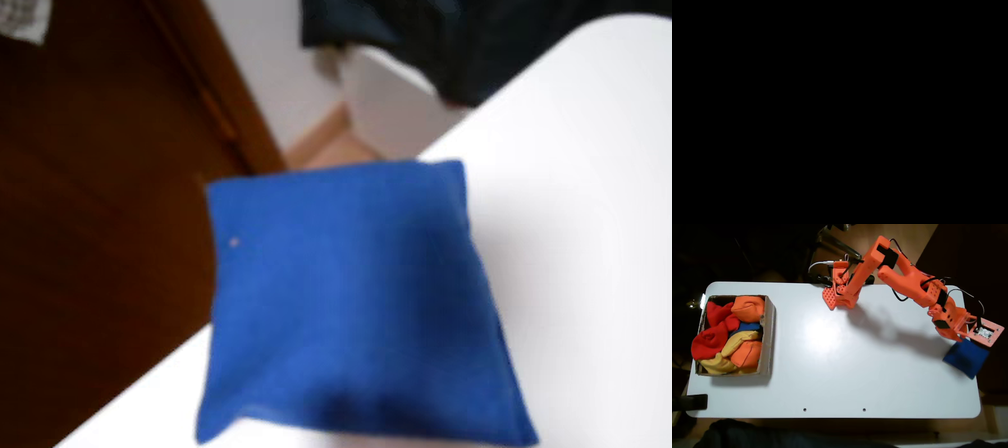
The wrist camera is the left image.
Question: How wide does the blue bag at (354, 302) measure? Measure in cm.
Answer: 9.2 cm

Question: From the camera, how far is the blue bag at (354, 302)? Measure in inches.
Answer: 5.7 in

